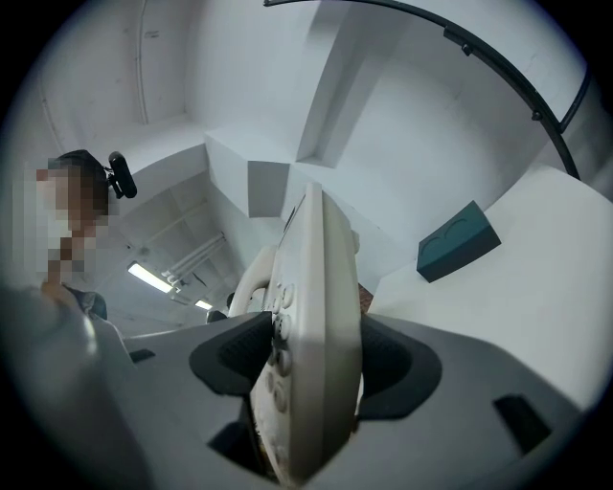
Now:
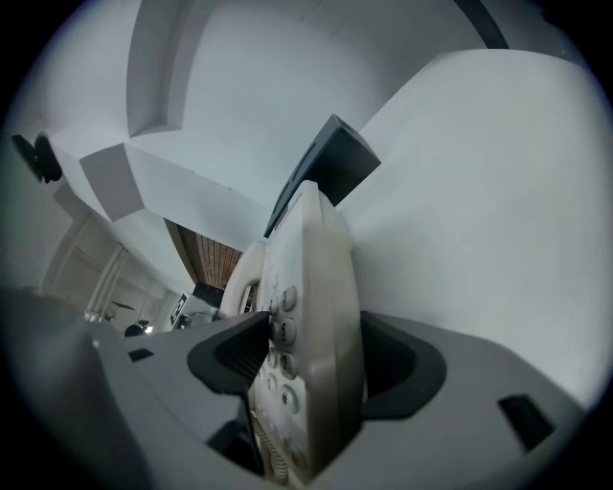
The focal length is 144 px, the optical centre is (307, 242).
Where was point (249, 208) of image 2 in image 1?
hidden
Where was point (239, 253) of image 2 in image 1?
hidden
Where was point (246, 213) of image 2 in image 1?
hidden
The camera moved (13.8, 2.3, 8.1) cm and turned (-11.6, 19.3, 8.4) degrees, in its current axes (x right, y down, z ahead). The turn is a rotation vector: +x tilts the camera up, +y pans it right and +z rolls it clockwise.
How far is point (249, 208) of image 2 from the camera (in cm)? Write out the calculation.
Same point in image 1: hidden, so can't triangulate
Estimated depth ≈ 46.9 cm
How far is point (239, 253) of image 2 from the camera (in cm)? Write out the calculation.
Same point in image 1: hidden, so can't triangulate
Estimated depth ≈ 116.1 cm
